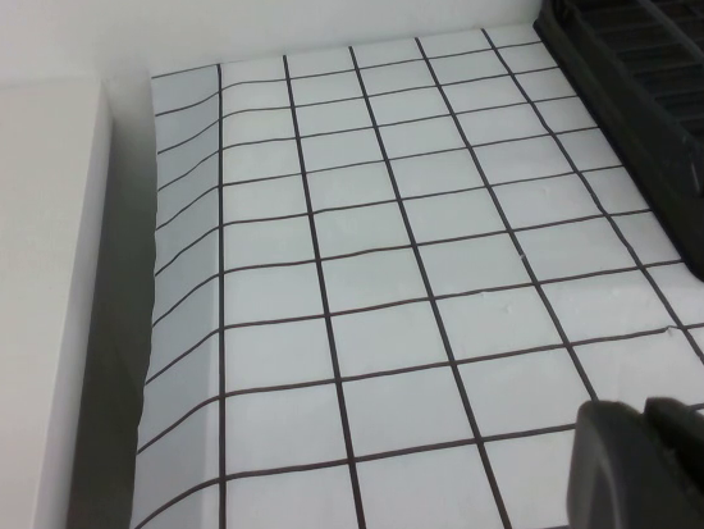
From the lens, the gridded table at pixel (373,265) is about 39.2 cm away.
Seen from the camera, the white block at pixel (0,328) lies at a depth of 37.5 cm.
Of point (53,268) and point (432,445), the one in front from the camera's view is point (432,445).
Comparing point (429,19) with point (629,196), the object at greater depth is point (429,19).
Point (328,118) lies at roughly 50.8 cm from the camera.
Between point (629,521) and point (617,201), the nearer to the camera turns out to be point (629,521).
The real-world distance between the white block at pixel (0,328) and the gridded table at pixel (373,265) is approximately 18.3 cm.
